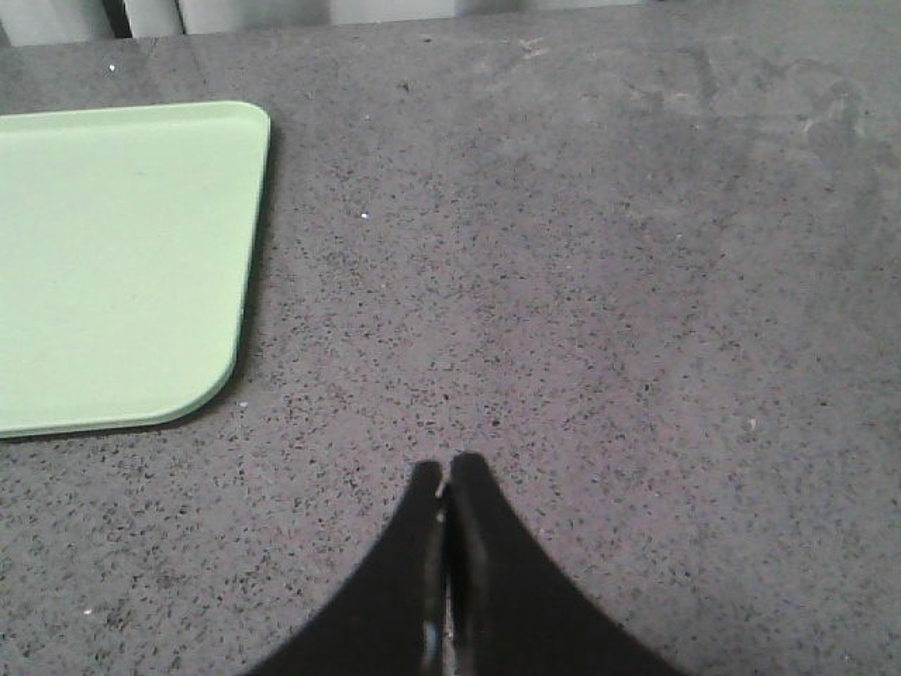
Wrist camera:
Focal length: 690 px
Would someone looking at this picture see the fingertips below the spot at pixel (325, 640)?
no
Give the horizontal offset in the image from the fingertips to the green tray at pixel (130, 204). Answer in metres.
left: 0.198 m
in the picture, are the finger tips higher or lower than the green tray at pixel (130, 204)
lower
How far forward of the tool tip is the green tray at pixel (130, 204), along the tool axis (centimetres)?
32.3 cm
